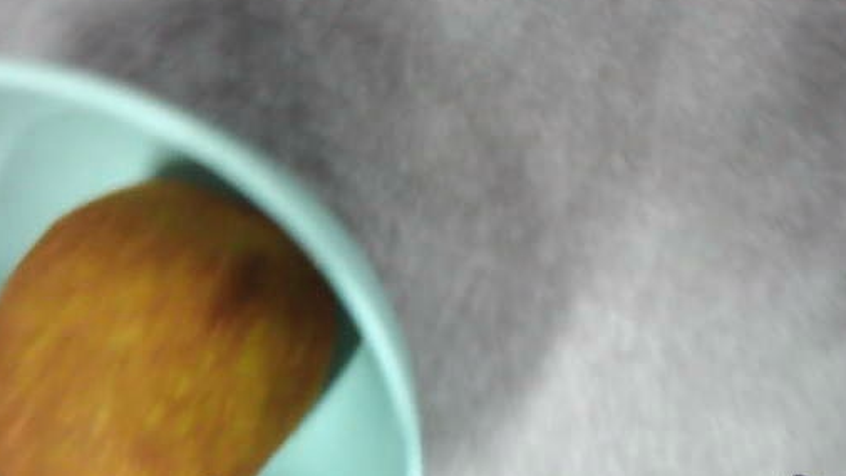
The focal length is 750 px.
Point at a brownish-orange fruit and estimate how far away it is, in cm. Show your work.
Location: (158, 341)
Edges: (20, 262), (262, 463)
Apparent span = √((262 − 20)² + (463 − 262)²) = 315 px
Real span ≈ 5.4 cm
Distance = focal length × real span ÷ apparent span = 750 × 5.4 ÷ 315 = 12.9 cm
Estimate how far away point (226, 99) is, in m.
0.157
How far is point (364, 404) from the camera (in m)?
0.169
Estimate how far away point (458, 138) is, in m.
0.156
